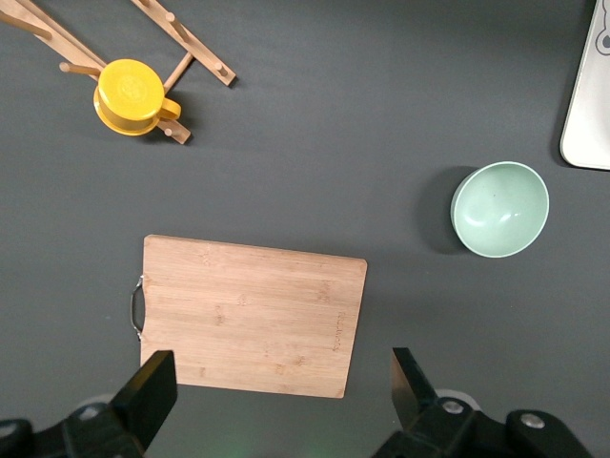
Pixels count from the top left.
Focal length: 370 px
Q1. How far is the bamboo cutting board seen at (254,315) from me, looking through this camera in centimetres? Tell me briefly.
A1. Looks like 57.0 cm.

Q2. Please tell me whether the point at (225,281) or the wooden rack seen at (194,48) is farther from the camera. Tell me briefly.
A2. The point at (225,281) is further.

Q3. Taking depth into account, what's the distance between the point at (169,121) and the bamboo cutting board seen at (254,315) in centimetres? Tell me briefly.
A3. The distance is about 30.4 cm.

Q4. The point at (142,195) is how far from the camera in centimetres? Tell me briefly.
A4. Estimated at 53.5 cm.

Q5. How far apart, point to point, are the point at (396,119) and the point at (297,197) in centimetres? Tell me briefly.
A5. 18.0 cm

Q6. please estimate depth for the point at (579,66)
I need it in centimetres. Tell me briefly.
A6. I'd say 52.1 cm.

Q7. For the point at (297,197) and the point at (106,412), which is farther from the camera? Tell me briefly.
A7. The point at (297,197) is the farther one.

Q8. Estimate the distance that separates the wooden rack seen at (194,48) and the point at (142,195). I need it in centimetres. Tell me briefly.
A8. I get 21.5 cm.

